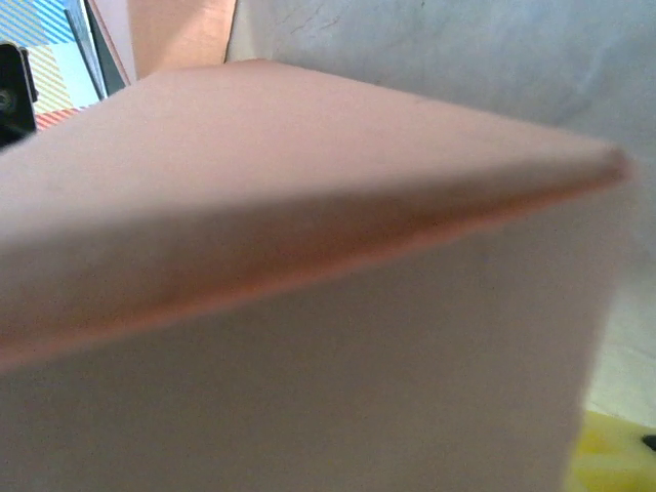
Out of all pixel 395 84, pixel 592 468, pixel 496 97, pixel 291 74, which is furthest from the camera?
pixel 291 74

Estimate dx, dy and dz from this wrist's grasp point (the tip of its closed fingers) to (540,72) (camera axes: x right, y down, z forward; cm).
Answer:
(3.6, -6.5, -2.4)

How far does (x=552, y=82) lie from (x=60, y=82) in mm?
711

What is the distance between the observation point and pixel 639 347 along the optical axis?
0.230 ft

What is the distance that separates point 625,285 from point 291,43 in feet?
0.393

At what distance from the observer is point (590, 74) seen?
6.2cm

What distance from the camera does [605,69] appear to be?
6.0 cm

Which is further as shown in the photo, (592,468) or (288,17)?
(288,17)

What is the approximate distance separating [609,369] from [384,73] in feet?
0.271

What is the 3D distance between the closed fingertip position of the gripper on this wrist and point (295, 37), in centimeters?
11.3

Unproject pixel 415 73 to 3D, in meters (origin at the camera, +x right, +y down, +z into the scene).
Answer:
(0.021, -0.041, 0.093)

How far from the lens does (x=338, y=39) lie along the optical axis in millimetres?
114

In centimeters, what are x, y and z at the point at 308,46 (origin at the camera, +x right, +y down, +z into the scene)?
(-0.5, -6.4, 12.8)

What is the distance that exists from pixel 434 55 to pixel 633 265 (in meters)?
0.056

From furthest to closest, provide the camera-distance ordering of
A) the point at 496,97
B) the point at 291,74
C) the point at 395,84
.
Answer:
the point at 291,74 > the point at 395,84 > the point at 496,97

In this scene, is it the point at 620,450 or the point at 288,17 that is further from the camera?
the point at 288,17

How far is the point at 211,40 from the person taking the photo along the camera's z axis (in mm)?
177

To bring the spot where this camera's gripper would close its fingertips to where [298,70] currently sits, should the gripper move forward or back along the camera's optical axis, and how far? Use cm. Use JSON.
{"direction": "forward", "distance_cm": 3.9}

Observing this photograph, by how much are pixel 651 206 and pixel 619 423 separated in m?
0.036

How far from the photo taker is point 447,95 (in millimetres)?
88

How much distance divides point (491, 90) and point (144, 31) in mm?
147

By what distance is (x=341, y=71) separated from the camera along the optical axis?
0.386ft

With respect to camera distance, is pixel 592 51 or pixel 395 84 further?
pixel 395 84

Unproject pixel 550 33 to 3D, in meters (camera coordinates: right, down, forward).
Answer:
(0.037, -0.035, 0.065)

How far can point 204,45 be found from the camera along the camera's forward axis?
0.586 ft

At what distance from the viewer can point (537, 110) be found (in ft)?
0.234
